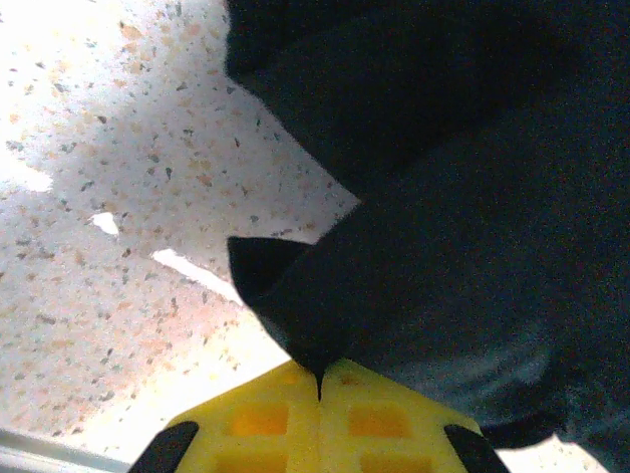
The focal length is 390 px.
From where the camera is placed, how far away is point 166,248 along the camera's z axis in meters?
0.117

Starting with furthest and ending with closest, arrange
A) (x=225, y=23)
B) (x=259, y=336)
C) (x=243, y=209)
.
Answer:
(x=259, y=336)
(x=243, y=209)
(x=225, y=23)

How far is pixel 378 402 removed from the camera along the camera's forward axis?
0.231 feet

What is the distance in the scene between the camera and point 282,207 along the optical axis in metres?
0.122

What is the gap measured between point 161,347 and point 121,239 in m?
0.041

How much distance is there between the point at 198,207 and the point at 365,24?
2.72 inches

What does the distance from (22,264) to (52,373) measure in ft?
0.127

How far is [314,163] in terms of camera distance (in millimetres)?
120

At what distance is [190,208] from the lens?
0.114 meters

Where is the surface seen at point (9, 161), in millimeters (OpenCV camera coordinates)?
(-77, -19, 97)

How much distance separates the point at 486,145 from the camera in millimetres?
127

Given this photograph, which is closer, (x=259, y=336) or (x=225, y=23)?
(x=225, y=23)

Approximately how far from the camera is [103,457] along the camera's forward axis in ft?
0.465

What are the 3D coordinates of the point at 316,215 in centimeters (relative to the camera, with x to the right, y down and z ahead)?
(0.1, -0.7, 12.7)

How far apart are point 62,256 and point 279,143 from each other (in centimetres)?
6.9

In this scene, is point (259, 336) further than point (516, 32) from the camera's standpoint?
Yes

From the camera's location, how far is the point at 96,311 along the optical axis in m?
0.119

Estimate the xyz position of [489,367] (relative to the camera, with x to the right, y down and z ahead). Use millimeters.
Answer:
(78, 58, 174)

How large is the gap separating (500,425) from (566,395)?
0.126 feet

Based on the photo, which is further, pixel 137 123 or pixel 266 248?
pixel 266 248

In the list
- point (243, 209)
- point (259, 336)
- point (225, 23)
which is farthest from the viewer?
point (259, 336)

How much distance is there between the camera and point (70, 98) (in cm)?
9.5

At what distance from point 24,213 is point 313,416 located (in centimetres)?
9.3
